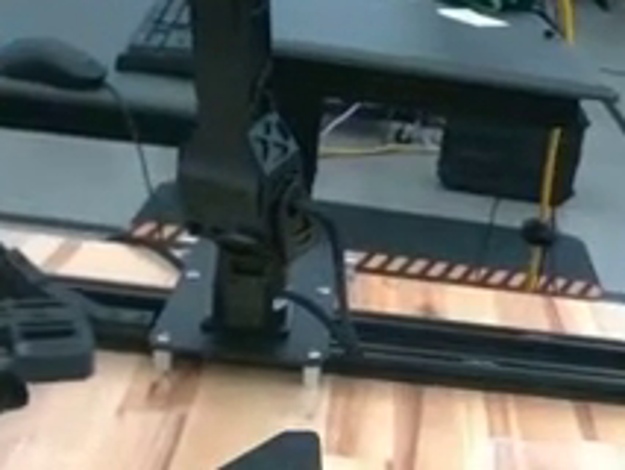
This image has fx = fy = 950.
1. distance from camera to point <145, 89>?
111.7cm
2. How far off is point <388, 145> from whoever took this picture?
383.9cm
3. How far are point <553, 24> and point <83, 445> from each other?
101.5cm
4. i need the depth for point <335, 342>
72.9cm
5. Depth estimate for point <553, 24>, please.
139.1cm
